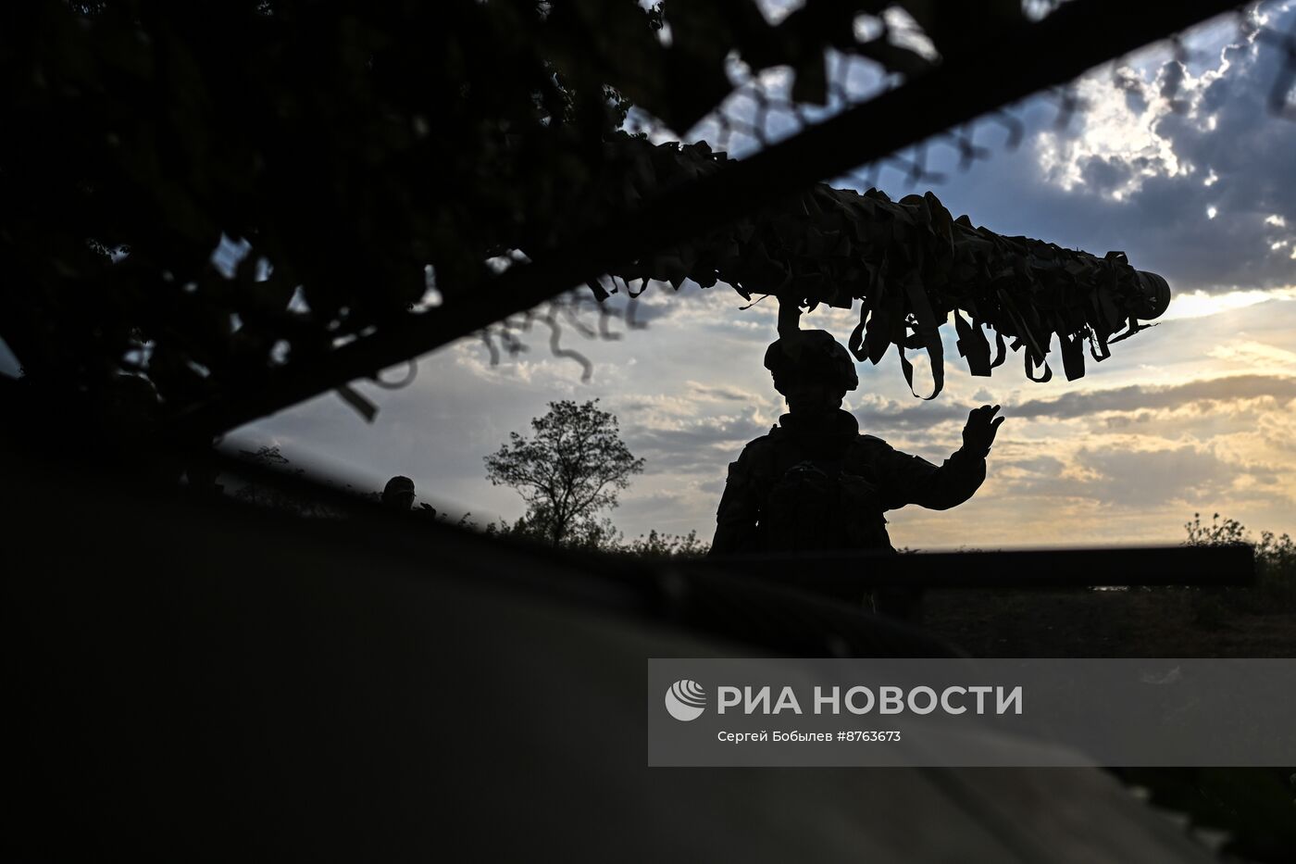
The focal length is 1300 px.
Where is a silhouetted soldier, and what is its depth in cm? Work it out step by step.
Pixel: (833, 468)
Endpoints: (729, 468), (984, 465)
Apparent size = sqrt((984 - 729)^2 + (468 - 465)^2) = 255 px
Physical size: about 78.4 cm
Distance = focal length * physical size / apparent size = 1300 * 78.4 / 255 = 399.7 cm
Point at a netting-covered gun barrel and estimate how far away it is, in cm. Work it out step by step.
Pixel: (911, 275)
Endpoints: (635, 190), (1144, 326)
Apparent size = sqrt((1144 - 635)^2 + (326 - 190)^2) = 527 px
Physical size: about 160.6 cm
Distance = focal length * physical size / apparent size = 1300 * 160.6 / 527 = 396.2 cm
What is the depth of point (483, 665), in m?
1.415
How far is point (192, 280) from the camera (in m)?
1.626
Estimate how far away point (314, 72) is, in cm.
157.5
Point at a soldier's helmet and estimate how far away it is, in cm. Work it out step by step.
Pixel: (810, 359)
Endpoints: (765, 355), (854, 366)
Apparent size = sqrt((854 - 765)^2 + (366 - 355)^2) = 90 px
Physical size: about 28.2 cm
Distance = focal length * physical size / apparent size = 1300 * 28.2 / 90 = 407.3 cm
